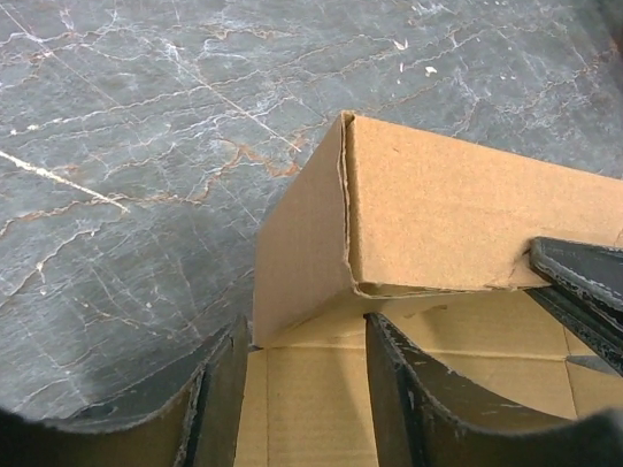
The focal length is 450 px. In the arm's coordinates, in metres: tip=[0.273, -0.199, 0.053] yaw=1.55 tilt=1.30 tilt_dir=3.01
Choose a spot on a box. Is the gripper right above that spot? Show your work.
Box: at (409, 224)
Where the gripper would land: (305, 328)
Offset right in the picture ~ 0.013 m
Offset up in the picture ~ 0.017 m
Picture right, in the arm's axes = (cos(yaw), sin(yaw)) = (cos(1.55), sin(1.55)) = (0.021, 1.000)
Picture up, in the arm's axes = (-sin(yaw), cos(yaw)) = (-1.000, 0.021)
Move = offset right * picture right + offset up * picture up = 0.013 * (0.021, 1.000) + 0.017 * (-1.000, 0.021) = (-0.017, 0.013) m
New position = tip + move = (0.273, -0.199) + (-0.017, 0.013) = (0.256, -0.186) m
Distance to move = sqrt((-0.017)**2 + 0.013**2) = 0.021 m
Lined up (within 0.02 m)? 0.021 >= 0.02, so no
